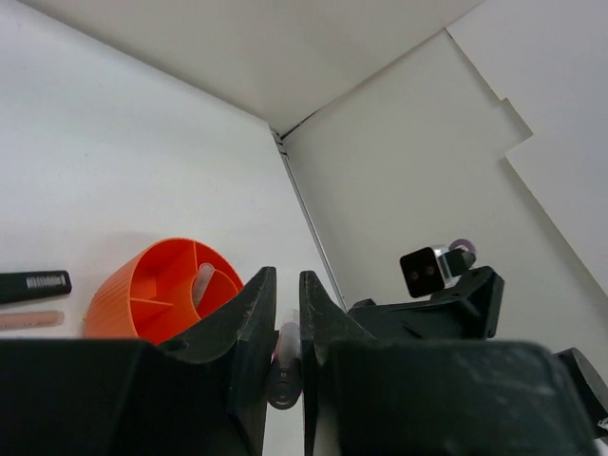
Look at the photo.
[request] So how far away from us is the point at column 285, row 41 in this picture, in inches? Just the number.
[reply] 26.7
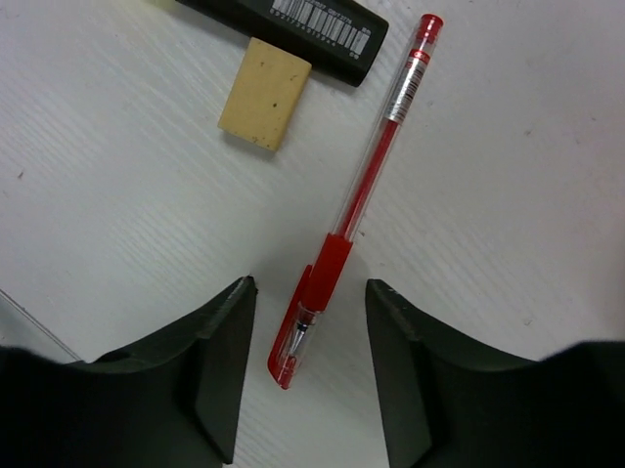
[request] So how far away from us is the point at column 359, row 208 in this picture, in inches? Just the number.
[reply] 5.8
